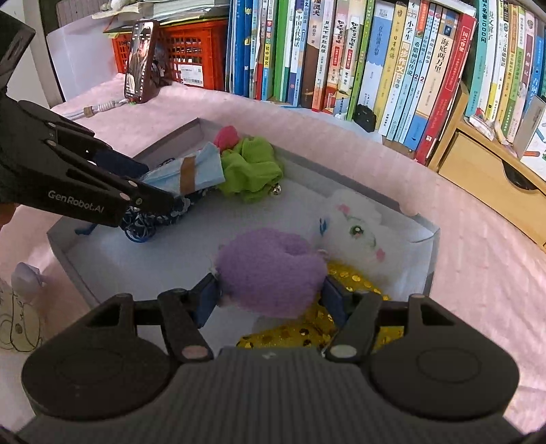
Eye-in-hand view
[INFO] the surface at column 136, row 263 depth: 19 cm
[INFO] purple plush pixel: column 270, row 270
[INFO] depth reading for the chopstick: not in the image
